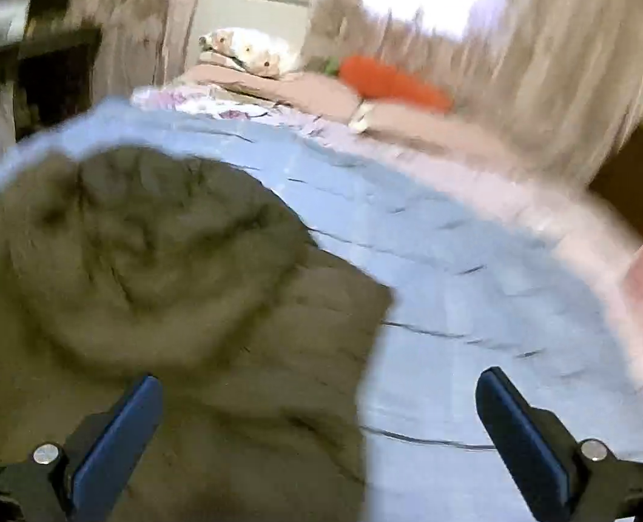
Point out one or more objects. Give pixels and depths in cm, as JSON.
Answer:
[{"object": "orange cushion", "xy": [395, 84], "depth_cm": 139.9}]

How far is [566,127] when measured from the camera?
142.0 centimetres

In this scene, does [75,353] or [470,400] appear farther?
[470,400]

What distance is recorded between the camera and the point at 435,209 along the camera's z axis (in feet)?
2.611

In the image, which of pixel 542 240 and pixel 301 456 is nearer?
pixel 301 456

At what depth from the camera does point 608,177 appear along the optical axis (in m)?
1.446

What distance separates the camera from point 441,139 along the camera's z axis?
125.2 cm

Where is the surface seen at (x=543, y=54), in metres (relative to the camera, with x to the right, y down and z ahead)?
(0.992, -0.931, 1.277)

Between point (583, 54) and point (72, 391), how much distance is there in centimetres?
202.0

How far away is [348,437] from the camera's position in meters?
0.273

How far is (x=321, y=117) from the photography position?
1.238 m

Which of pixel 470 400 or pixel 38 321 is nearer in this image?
pixel 38 321

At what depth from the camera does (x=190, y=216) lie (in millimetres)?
348

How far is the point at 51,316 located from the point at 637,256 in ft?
4.005

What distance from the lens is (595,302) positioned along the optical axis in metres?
0.661

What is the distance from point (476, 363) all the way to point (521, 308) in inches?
7.37

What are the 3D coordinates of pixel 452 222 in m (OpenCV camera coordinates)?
(0.277, -0.082, 0.759)

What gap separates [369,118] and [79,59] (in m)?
1.504
